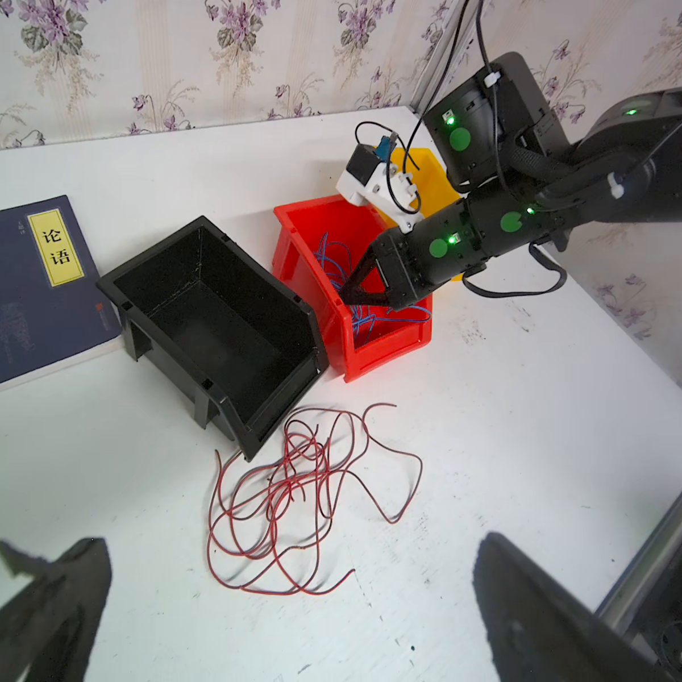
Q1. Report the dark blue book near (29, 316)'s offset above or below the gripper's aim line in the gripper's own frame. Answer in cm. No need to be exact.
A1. down 5

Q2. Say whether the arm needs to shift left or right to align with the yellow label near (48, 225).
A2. left

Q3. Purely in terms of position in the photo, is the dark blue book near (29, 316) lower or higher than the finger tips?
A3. Higher.

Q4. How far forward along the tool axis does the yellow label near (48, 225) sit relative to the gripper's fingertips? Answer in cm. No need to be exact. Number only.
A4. 34

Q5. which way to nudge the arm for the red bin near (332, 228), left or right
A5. right

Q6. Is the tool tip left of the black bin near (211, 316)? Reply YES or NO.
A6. NO.

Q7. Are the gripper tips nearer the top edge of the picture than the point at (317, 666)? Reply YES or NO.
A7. YES.

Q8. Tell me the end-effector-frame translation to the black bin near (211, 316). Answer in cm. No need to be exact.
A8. left 9, then down 8, then forward 31

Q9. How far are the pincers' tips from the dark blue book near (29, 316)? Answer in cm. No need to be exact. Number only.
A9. 36

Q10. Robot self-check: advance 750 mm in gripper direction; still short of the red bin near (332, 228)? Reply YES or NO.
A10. NO.

